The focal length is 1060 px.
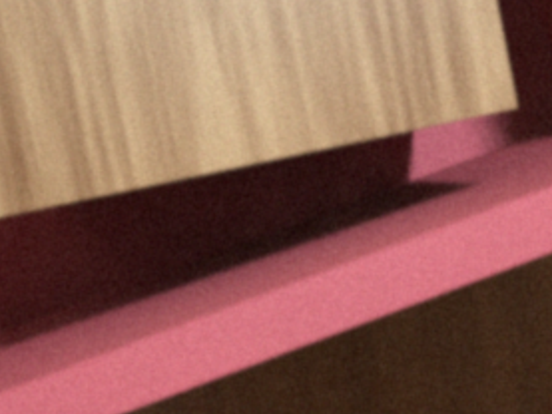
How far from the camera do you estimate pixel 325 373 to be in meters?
0.155

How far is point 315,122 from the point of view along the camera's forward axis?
0.325 ft

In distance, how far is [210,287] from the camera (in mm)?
108

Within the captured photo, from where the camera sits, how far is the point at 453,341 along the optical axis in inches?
6.16
